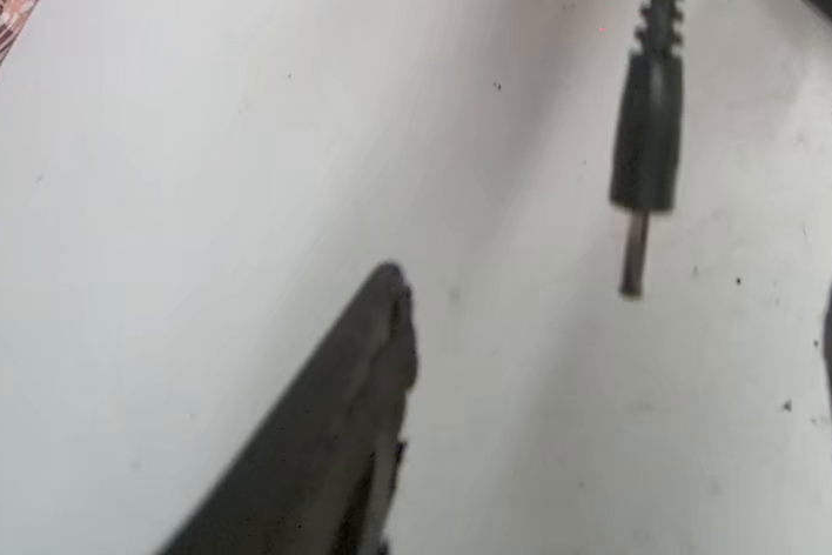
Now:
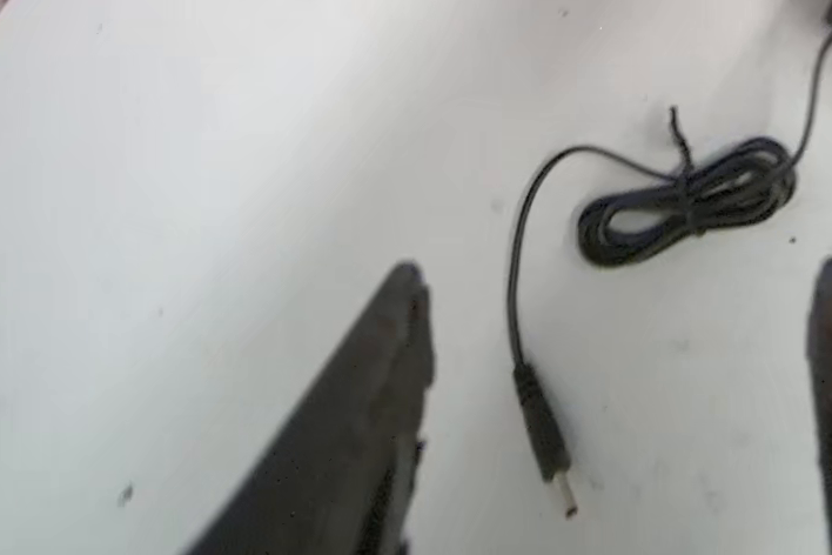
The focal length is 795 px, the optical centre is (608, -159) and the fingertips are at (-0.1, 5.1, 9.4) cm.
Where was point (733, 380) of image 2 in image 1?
[701, 430]
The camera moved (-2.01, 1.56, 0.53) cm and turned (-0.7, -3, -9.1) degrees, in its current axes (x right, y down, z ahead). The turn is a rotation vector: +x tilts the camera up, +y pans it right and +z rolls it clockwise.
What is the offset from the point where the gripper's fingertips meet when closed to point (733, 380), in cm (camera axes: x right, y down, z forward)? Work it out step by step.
Match in image 1: (701, 430)
Lens distortion: small
Corrected for the turn = (701, 430) rotated by (0.7, 3, 9.1) degrees = (649, 428)
Shift in x = 649 - 733 = -84 px
Pixels from centre = 649 - 608 = 41 px
Depth = (focal length * move right - pixels from centre * move ahead) / shift = (795 * (-2.01) - 41 * 0.53) / (-84) = (-1597.95 - 21.73) / (-84) = -1619.68 / (-84) = 19.3 cm
Right of the camera ≈ 3.1 cm
Down from the camera ≈ 12.3 cm
Offset = (right, down, depth) - fingertips = (3.1, 12.3, 19.3) - (-0.1, 5.1, 9.4) = (3.2, 7.2, 9.9) cm
If I closed now, would that point be between the fingertips? no
